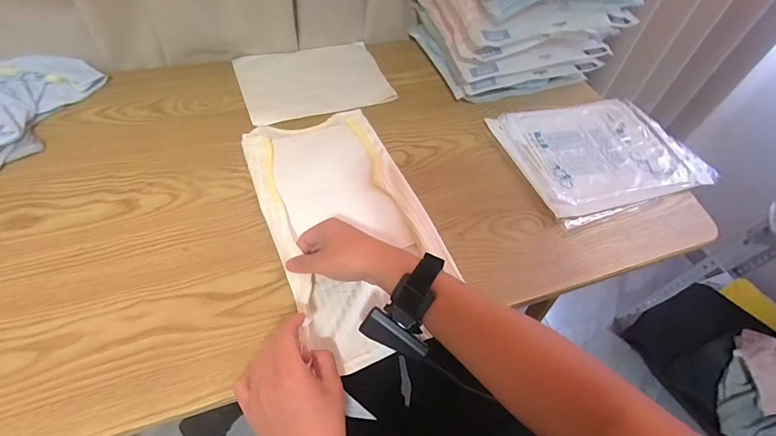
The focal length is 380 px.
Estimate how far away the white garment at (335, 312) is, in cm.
51.5
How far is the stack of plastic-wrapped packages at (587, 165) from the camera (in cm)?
63.0
